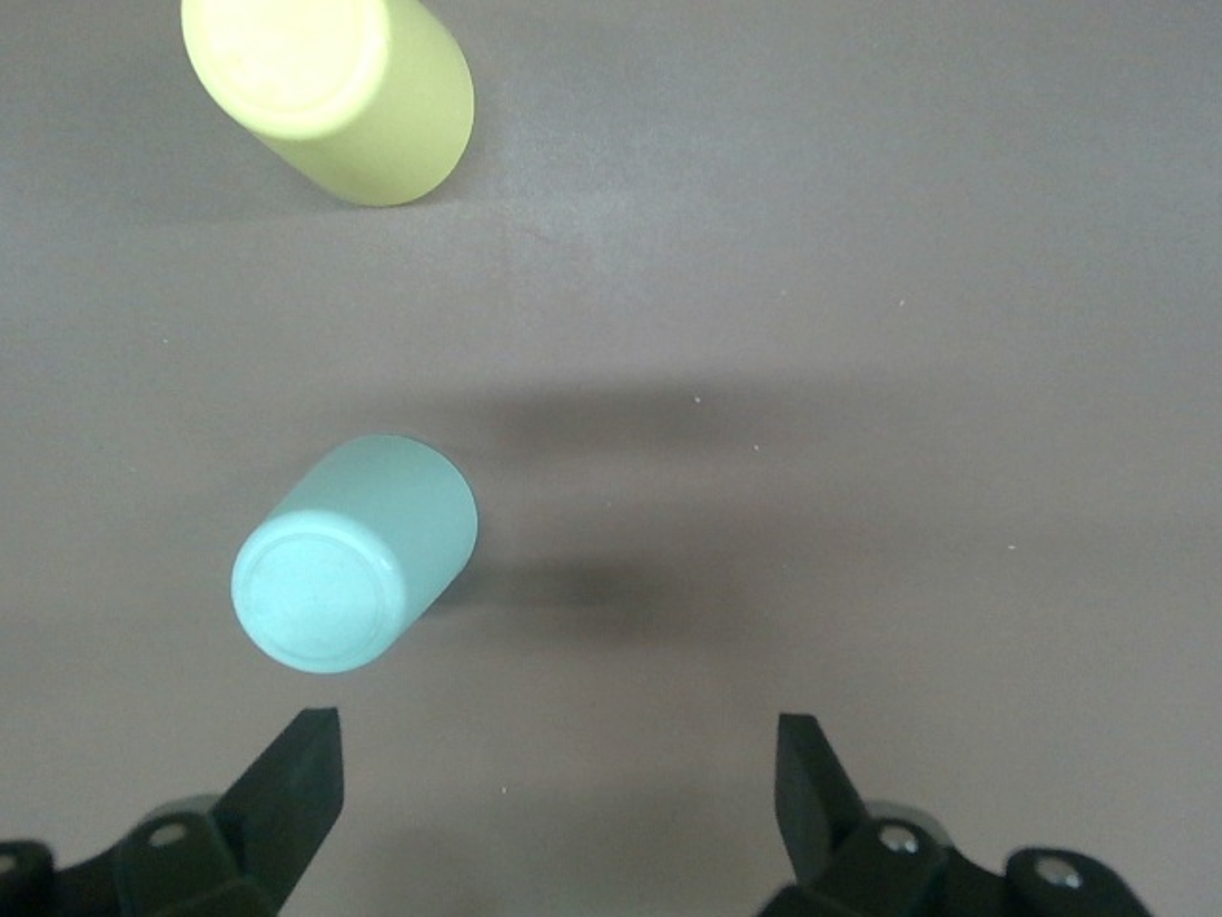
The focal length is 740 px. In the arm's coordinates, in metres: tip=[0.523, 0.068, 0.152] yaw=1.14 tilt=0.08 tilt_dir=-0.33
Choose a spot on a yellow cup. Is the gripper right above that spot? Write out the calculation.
Yellow cup: pixel (337, 86)
Going straight down, the gripper lands at: (583, 531)
Gap right in the picture: about -0.063 m
Gap up in the picture: about 0.152 m
Picture right, in the arm's axes = (cos(yaw), sin(yaw)) = (cos(1.14), sin(1.14)) = (0.418, 0.909)
Picture up, in the arm's axes = (-sin(yaw), cos(yaw)) = (-0.909, 0.418)
Move = gap right * picture right + gap up * picture up = -0.063 * (0.418, 0.909) + 0.152 * (-0.909, 0.418) = (-0.165, 0.006) m
New position = tip + move = (0.523, 0.068) + (-0.165, 0.006) = (0.358, 0.074) m
Distance to move = sqrt((-0.165)^2 + 0.006^2) = 0.165 m
Lined up (within 0.02 m)? 0.165 >= 0.02, so no
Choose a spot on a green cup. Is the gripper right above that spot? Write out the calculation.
Green cup: pixel (354, 554)
Going straight down, the gripper lands at: (583, 531)
Gap right in the picture: about -0.070 m
Gap up in the picture: about 0.018 m (measured parallel to the ground, though from here the point appears below the landing spot)
Picture right, in the arm's axes = (cos(yaw), sin(yaw)) = (cos(1.14), sin(1.14)) = (0.418, 0.909)
Picture up, in the arm's axes = (-sin(yaw), cos(yaw)) = (-0.909, 0.418)
Move = gap right * picture right + gap up * picture up = -0.070 * (0.418, 0.909) + 0.018 * (-0.909, 0.418) = (-0.046, -0.056) m
New position = tip + move = (0.523, 0.068) + (-0.046, -0.056) = (0.477, 0.012) m
Distance to move = sqrt((-0.046)^2 + (-0.056)^2) = 0.072 m
Lined up (within 0.02 m)? 0.072 >= 0.02, so no
